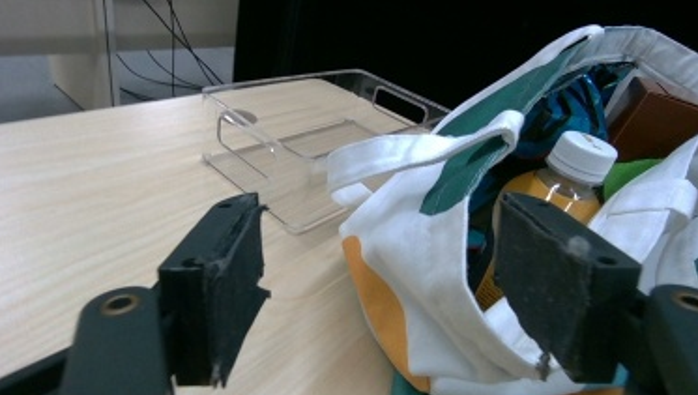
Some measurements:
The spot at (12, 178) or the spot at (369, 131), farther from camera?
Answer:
The spot at (369, 131).
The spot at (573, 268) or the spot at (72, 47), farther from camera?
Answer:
The spot at (72, 47).
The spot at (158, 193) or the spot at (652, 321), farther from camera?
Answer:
The spot at (158, 193).
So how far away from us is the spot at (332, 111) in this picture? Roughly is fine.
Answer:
63 centimeters.
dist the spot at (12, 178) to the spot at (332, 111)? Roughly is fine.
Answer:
40 centimeters.
